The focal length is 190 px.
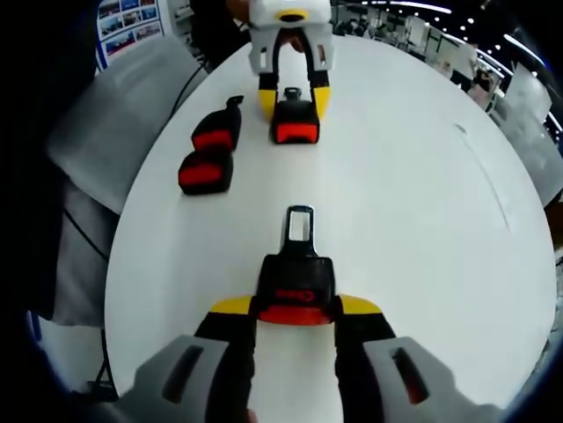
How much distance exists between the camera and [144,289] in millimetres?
129

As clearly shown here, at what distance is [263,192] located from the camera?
0.567 ft

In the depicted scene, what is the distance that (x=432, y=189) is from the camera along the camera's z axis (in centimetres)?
17.0

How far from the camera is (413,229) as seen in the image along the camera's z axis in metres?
0.149

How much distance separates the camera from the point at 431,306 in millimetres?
114

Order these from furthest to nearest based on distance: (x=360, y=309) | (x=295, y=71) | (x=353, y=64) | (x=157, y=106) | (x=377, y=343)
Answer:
(x=353, y=64) > (x=295, y=71) > (x=157, y=106) > (x=360, y=309) > (x=377, y=343)

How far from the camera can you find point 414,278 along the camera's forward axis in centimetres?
12.9

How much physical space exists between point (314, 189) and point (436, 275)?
0.148 metres

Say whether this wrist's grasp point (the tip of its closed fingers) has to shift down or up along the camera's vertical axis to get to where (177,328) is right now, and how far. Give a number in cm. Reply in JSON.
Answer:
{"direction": "down", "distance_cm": 3.3}

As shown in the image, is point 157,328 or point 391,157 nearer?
point 157,328

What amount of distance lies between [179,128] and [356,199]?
28.2 centimetres

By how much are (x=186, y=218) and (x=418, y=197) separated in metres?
0.242

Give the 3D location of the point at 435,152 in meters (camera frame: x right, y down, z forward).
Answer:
(0.222, -0.094, 0.202)

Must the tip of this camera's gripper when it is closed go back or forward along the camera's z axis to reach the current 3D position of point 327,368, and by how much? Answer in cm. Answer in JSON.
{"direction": "back", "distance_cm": 2.4}

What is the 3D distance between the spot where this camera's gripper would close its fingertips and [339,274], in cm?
4.1

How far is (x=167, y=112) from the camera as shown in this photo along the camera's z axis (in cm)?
27.8

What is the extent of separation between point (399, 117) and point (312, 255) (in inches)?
11.00

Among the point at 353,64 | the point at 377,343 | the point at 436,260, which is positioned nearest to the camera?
the point at 377,343

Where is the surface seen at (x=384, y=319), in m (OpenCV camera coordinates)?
(0.047, 0.050, 0.071)

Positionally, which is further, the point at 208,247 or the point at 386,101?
the point at 386,101

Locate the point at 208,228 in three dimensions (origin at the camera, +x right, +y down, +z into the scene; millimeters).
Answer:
(-72, 12, 157)

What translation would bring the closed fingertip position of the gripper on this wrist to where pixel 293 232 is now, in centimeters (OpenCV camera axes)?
(0.0, -4.8, 2.7)

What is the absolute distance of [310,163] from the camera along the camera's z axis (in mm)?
188

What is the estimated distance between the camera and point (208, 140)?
0.178 meters

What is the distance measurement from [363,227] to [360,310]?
0.279ft

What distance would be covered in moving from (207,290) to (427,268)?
0.194 meters

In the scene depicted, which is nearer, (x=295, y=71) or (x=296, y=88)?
(x=296, y=88)
